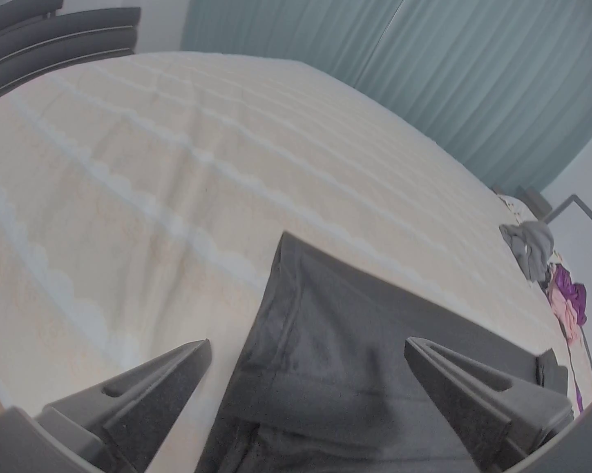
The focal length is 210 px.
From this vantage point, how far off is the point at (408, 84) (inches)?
Approx. 43.3 inches
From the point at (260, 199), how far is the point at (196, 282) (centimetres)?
Approx. 8.5 centimetres
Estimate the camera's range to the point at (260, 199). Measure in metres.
Approx. 0.171 metres
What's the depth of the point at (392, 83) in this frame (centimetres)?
Approx. 114.1 centimetres
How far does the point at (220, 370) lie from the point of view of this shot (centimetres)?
Approx. 8.9 centimetres
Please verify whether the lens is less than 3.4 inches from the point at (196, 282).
No
